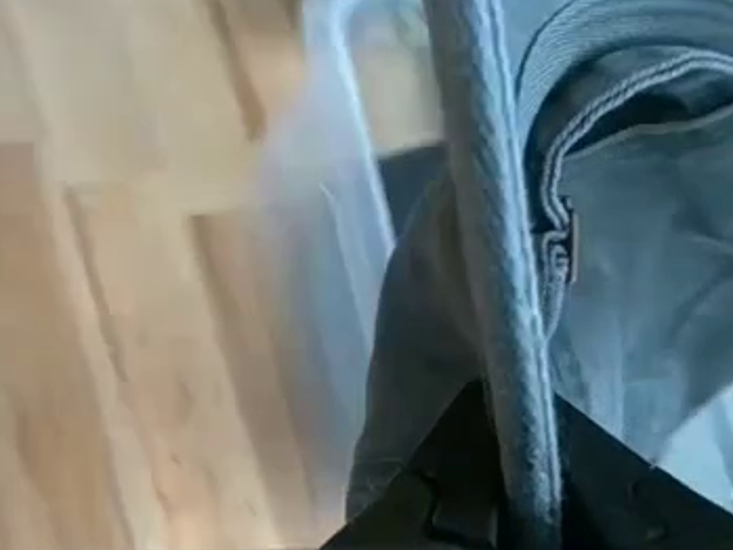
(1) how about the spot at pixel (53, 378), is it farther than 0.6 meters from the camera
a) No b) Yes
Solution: a
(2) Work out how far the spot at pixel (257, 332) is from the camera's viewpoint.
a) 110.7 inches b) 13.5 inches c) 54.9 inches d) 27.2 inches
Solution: b
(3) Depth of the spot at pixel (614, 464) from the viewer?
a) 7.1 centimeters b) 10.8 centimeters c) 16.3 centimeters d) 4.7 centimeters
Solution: a
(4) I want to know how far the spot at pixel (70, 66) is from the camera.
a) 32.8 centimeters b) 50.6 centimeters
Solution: a
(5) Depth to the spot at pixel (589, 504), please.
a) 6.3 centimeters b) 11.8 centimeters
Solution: a
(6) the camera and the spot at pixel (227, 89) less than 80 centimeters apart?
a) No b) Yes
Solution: b
